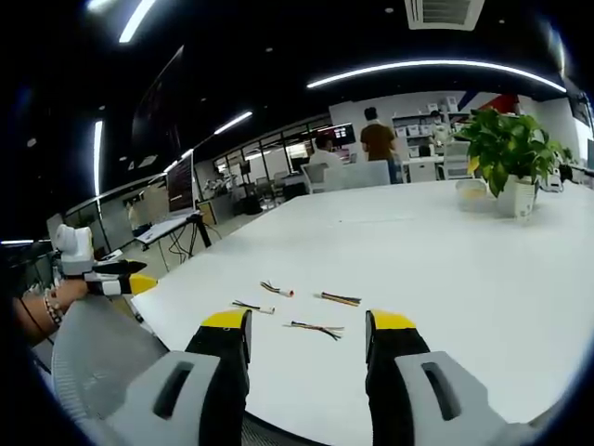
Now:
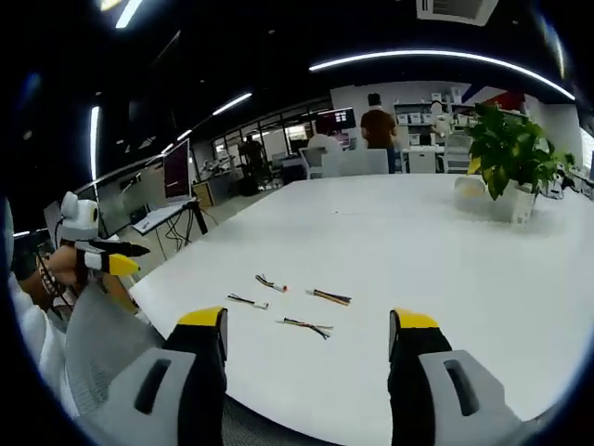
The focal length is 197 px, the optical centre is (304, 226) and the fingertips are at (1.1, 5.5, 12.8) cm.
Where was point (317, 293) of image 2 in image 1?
[324, 296]
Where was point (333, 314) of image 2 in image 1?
[343, 315]
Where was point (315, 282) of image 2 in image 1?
[321, 286]
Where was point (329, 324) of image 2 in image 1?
[340, 325]
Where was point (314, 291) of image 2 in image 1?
[321, 294]
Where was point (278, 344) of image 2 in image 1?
[286, 347]
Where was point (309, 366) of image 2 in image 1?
[319, 368]
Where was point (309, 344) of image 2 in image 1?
[318, 346]
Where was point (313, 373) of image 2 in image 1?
[324, 376]
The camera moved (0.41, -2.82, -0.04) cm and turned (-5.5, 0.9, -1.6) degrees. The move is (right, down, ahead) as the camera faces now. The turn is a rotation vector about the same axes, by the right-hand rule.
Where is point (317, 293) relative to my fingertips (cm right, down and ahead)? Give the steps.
Same point in image 1: (324, 296)
Lens distortion: small
With the camera's turn undone = (324, 296) rotated by (5.5, -0.9, 1.6) degrees = (319, 276)
Parallax in y = 276 - 293 = -17 px
Pixels from centre = 276 - 226 = 50 px
Depth = (focal length * move down - pixels from centre * move ahead) / parallax = (197 * (-2.82) - 50 * (-0.04)) / (-17) = (-555.54 - (-2)) / (-17) = -553.54 / (-17) = 32.6 cm
Right of the camera ≈ 2.2 cm
Down from the camera ≈ 11.5 cm
From the fingertips = (right, down, depth) - fingertips = (2.2, 11.5, 32.6) - (1.1, 5.5, 12.8) = (1.1, 6.0, 19.8) cm
Between the fingers? no
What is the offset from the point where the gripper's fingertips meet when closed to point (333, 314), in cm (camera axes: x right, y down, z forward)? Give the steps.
Same point in image 1: (343, 315)
Lens distortion: small
With the camera's turn undone = (343, 315) rotated by (5.5, -0.9, 1.6) degrees = (336, 294)
Parallax in y = 294 - 314 = -20 px
Pixels from centre = 294 - 226 = 68 px
Depth = (focal length * move down - pixels from centre * move ahead) / parallax = (197 * (-2.82) - 68 * (-0.04)) / (-20) = (-555.54 - (-2.72)) / (-20) = -552.82 / (-20) = 27.6 cm
Right of the camera ≈ 4.5 cm
Down from the camera ≈ 13.4 cm
From the fingertips = (right, down, depth) - fingertips = (4.5, 13.4, 27.6) - (1.1, 5.5, 12.8) = (3.4, 7.9, 14.8) cm
Between the fingers? no
